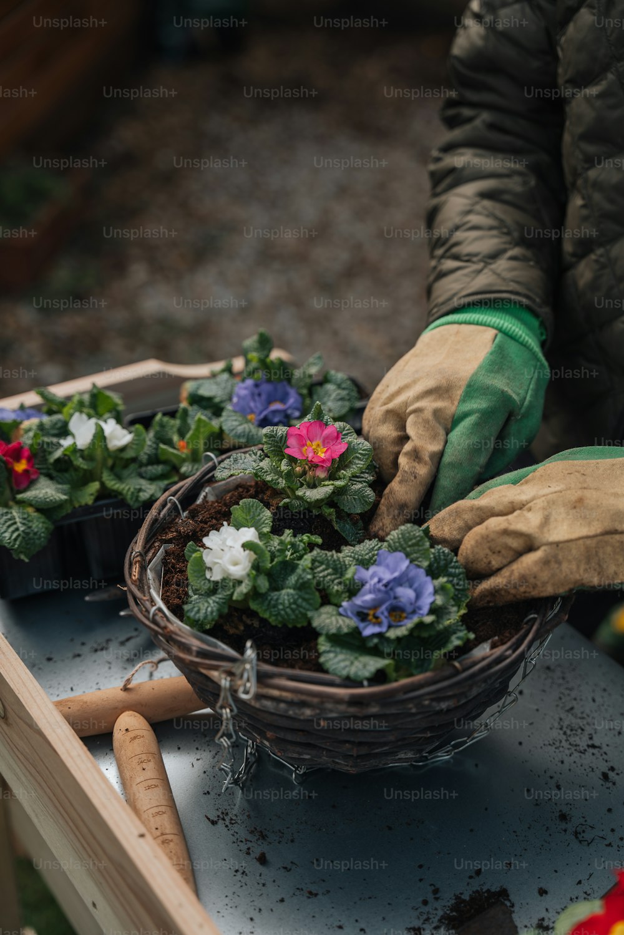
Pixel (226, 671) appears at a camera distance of 881 mm.
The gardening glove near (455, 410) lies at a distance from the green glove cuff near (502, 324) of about 114 mm.
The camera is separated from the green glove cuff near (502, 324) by 1111 mm.
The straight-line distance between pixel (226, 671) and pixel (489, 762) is 273 mm.
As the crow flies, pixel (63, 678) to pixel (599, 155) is 659 mm.
